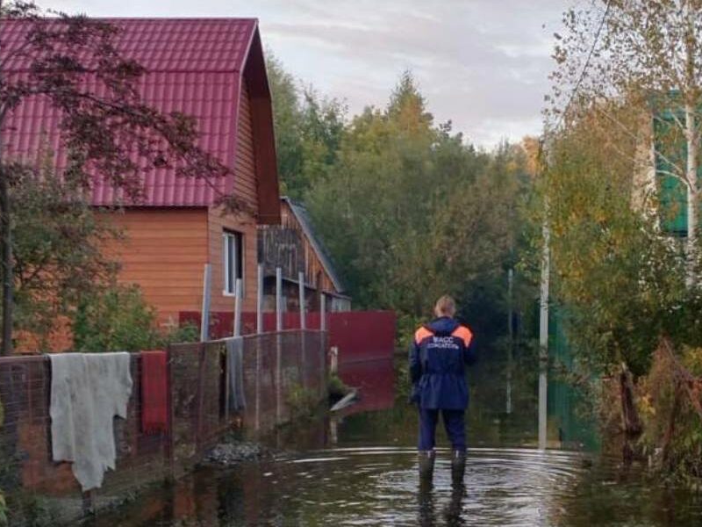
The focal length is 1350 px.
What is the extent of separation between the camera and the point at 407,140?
5523 cm

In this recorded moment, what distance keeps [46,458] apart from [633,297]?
11358 millimetres

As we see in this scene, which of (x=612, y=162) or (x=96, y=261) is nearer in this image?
(x=96, y=261)

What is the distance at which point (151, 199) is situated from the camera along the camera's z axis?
25893mm

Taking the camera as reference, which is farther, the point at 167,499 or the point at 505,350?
the point at 505,350

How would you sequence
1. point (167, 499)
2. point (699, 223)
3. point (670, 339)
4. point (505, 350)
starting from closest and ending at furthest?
point (167, 499) → point (670, 339) → point (699, 223) → point (505, 350)

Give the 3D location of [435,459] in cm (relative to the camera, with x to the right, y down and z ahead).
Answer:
(96, 223, 1533)

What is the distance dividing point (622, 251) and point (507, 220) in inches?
1234

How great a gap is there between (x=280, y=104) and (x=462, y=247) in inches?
1201

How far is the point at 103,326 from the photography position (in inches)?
708

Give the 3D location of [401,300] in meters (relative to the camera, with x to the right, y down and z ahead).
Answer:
(1.88, 1.39, 50.23)

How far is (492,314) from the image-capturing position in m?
55.8

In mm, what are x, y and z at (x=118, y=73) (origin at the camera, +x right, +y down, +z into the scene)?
(-2178, -1776, 12622)

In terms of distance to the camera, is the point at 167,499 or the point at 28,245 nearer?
the point at 167,499

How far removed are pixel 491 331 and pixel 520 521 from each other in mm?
46134

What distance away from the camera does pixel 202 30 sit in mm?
28494

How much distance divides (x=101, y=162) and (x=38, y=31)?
1.42m

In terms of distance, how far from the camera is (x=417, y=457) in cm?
1580

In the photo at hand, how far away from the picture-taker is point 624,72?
86.4 ft

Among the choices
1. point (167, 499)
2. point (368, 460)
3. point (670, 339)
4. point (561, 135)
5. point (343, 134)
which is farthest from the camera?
point (343, 134)

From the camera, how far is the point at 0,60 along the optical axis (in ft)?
43.0

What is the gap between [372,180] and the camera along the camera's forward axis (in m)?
53.6

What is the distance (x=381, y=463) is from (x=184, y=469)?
2496mm
